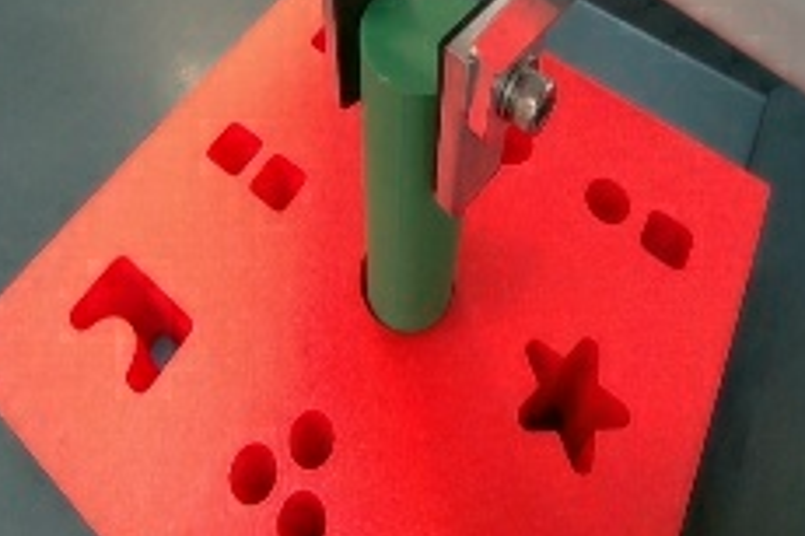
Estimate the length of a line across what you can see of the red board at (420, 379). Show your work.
Actual size ~ 24.3 cm
Edge pixels: (39, 257), (695, 467)
Size in the image = sqrt((695 - 39)**2 + (467 - 257)**2) = 689 px
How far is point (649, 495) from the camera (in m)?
0.173
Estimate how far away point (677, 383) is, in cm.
19.0
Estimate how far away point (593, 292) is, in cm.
20.5
